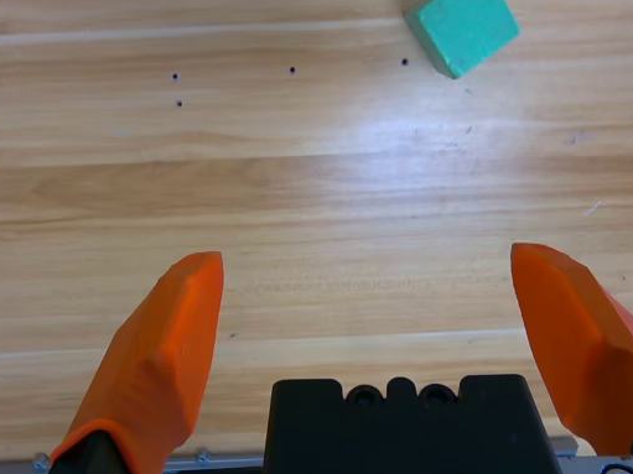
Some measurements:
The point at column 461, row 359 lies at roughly 37 cm from the camera.
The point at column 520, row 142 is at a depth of 30 cm.
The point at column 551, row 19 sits 28 cm from the camera.
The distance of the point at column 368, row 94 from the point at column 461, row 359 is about 21 cm.
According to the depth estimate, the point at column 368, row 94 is 29 cm from the camera.
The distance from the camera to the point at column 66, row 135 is 31 cm.
